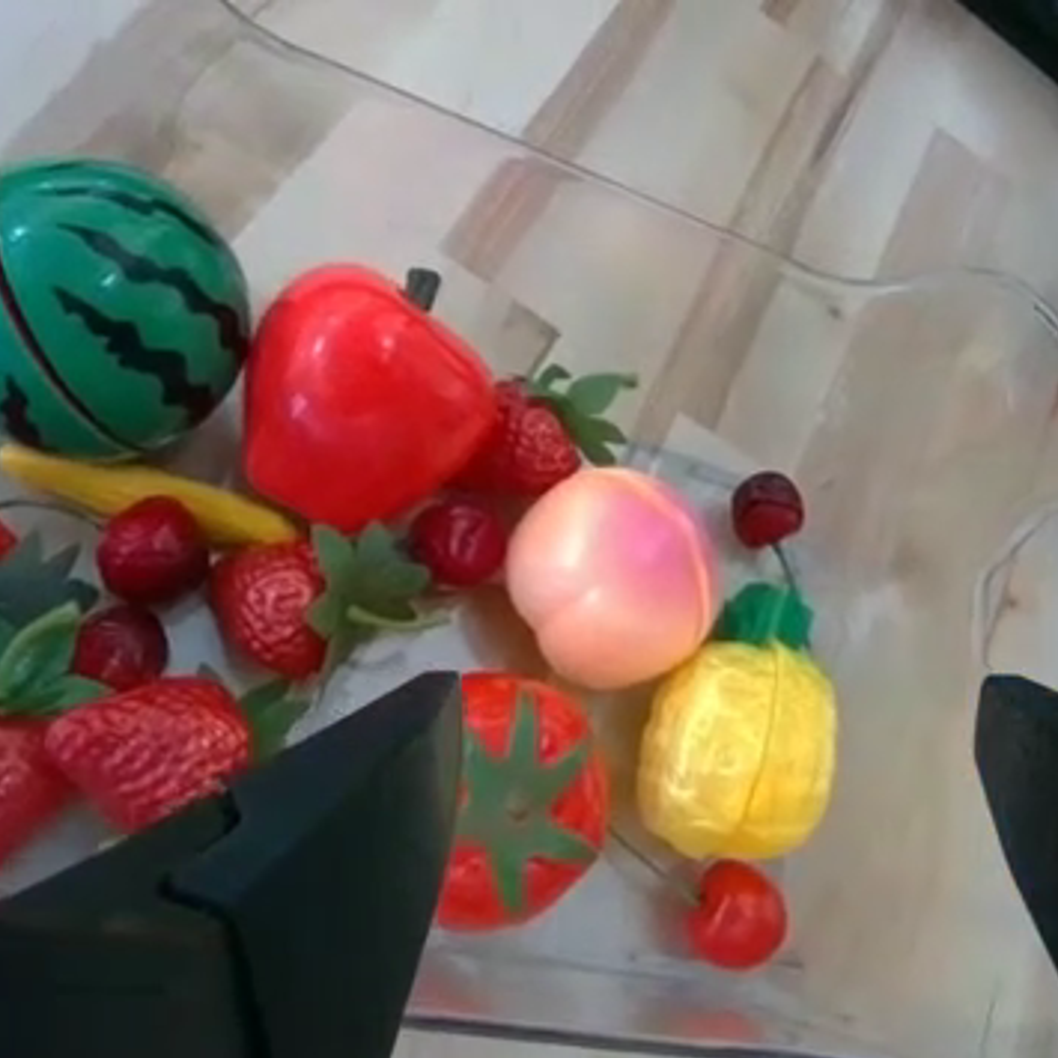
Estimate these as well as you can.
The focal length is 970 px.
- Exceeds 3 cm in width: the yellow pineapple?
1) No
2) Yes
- 2
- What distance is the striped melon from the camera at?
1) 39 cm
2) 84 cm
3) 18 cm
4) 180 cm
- 3
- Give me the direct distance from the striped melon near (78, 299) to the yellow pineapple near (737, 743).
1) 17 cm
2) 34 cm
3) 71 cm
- 1
